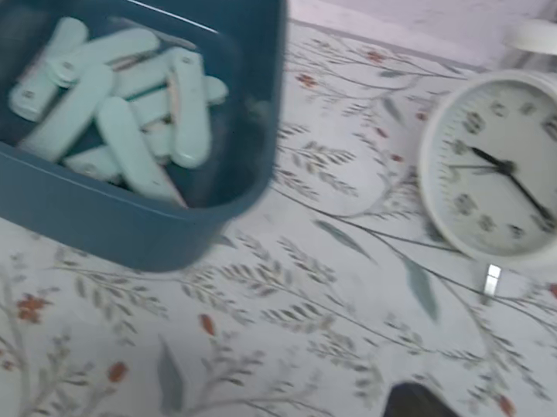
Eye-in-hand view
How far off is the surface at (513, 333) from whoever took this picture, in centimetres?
35.0 cm
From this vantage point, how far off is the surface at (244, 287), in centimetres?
28.9 cm
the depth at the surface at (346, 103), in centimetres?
42.9 cm
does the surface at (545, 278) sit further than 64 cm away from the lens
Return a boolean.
False
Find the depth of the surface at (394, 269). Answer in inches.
13.5 in
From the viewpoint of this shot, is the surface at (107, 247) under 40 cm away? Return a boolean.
True
